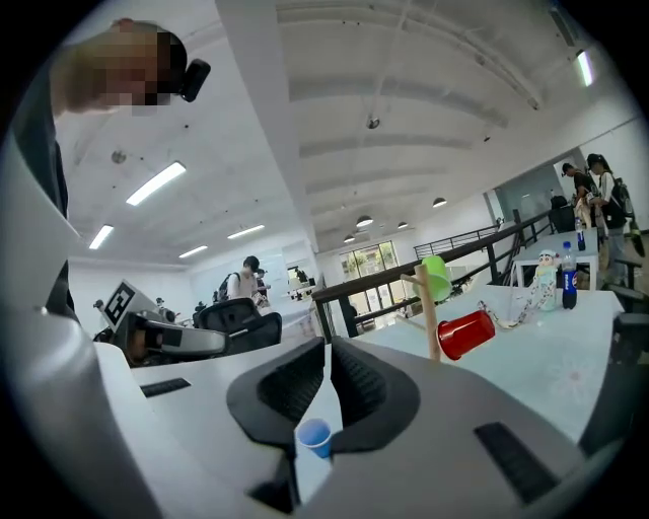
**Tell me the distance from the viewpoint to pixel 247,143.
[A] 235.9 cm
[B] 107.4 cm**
A

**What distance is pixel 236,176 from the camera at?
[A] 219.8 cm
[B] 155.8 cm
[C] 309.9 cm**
C

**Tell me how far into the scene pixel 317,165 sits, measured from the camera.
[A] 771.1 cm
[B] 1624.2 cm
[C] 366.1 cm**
C

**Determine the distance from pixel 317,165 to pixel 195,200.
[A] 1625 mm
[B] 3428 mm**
B

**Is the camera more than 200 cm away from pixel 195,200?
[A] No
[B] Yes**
B

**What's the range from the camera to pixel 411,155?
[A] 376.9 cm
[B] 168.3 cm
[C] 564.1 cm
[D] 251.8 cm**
A

